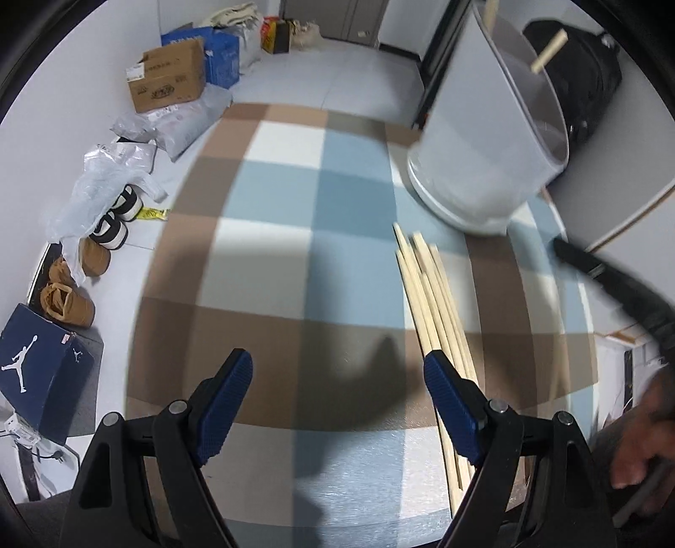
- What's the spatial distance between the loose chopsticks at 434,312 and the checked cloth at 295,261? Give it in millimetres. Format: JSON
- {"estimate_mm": 95}
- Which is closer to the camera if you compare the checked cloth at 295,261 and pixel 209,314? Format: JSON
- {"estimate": "pixel 209,314"}
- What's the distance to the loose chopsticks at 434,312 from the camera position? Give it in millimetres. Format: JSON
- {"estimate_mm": 162}
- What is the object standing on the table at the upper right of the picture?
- It is a whitish container with sticks poking out of it.
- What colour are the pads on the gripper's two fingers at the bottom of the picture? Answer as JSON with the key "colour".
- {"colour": "dark blue"}
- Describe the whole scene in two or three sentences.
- A two-fingered gripper reaches over a table with a brown, blue and white checked covering, where several thin wooden sticks lie near a whitish container holding more sticks. Shoes, boxes and plastic bags sit on the pale floor to the left, and part of a hand and a dark gripper show at the right edge.
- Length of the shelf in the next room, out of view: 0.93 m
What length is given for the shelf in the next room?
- 0.93 m
